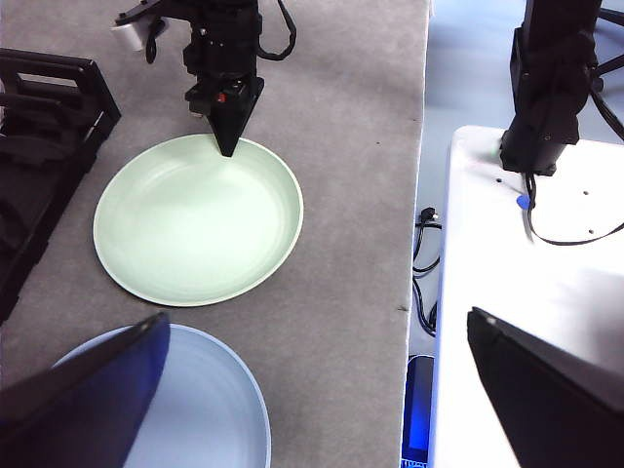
Operator: Width of the green plate located at [196, 224] please. Answer in a sentence.
Robot: In reality, the green plate located at [196, 224] is 201 millimeters wide.
Operator: Distance of the white bench located at [526, 293] from the lens? Answer in a sentence.
Robot: The white bench located at [526, 293] has a depth from the camera of 422 millimeters.
Operator: Which is at a greater distance from the camera, the green plate located at [196, 224] or the blue plate located at [210, 410]? Answer in a sentence.
Robot: Of the green plate located at [196, 224] and the blue plate located at [210, 410], the camera is farther from the green plate.
